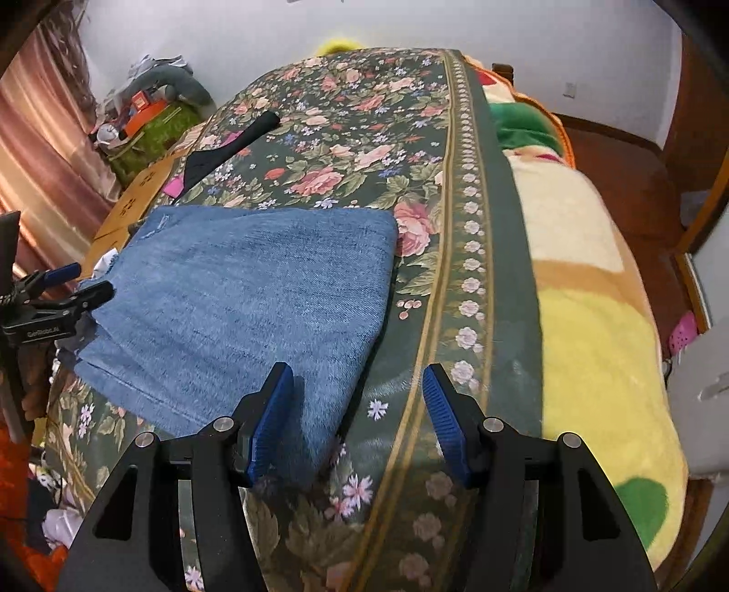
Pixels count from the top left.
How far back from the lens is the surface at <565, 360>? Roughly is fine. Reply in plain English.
About 11cm.

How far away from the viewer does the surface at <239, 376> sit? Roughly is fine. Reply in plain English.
Estimated at 13cm.

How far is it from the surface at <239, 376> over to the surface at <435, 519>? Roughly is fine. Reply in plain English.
Roughly 11cm in a straight line.

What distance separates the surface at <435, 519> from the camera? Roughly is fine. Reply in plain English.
The surface at <435, 519> sits about 8cm away.

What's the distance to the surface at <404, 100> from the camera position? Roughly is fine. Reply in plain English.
Somewhere near 39cm.

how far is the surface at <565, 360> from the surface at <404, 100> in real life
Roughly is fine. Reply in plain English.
About 48cm.

